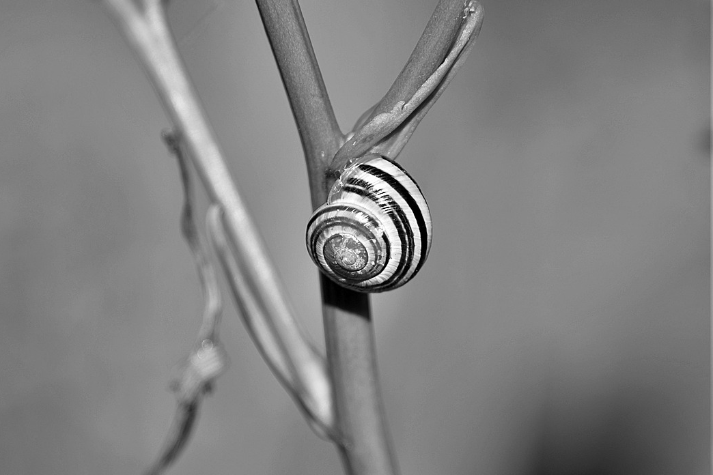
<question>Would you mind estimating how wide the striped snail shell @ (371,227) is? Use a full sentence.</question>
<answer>For the striped snail shell @ (371,227), the width is 1.9 centimetres.</answer>
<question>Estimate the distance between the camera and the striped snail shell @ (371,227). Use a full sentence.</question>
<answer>In camera coordinates, the striped snail shell @ (371,227) has a depth of 15.9 centimetres.</answer>
